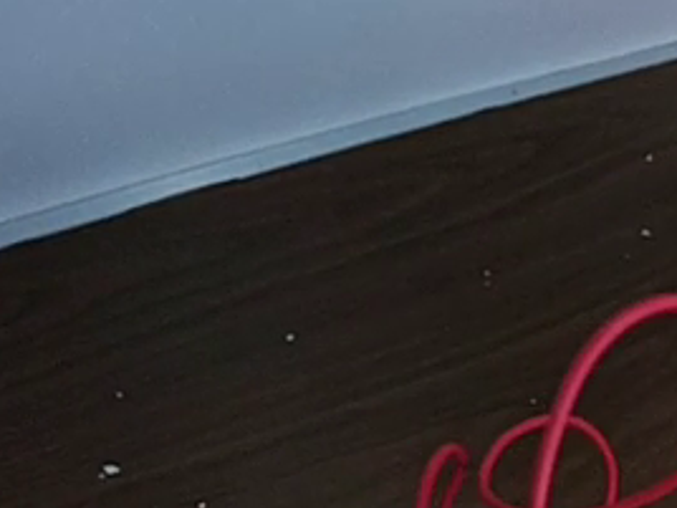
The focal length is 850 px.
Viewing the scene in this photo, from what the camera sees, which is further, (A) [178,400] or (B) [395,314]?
(B) [395,314]

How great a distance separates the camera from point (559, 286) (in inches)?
22.34

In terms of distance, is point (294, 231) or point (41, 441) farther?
point (294, 231)

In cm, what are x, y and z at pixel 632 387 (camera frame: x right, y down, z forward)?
(18.6, 8.9, 52.0)

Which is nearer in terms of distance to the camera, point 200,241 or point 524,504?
point 524,504

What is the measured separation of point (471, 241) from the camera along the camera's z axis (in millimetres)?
588

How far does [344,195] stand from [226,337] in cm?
14.4

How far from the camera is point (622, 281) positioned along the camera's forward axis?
1.882 ft

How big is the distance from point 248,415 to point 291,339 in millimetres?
59

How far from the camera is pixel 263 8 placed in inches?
21.25

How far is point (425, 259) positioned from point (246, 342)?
0.138 metres

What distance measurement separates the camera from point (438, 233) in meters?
0.590

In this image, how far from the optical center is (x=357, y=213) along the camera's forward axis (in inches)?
23.38

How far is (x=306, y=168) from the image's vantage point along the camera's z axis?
617 mm

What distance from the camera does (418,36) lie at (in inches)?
24.56

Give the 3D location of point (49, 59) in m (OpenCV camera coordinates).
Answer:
(-0.180, -0.112, 0.493)

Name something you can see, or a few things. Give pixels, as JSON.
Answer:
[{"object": "red cable", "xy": [569, 456]}]

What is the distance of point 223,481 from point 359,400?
9.5 cm
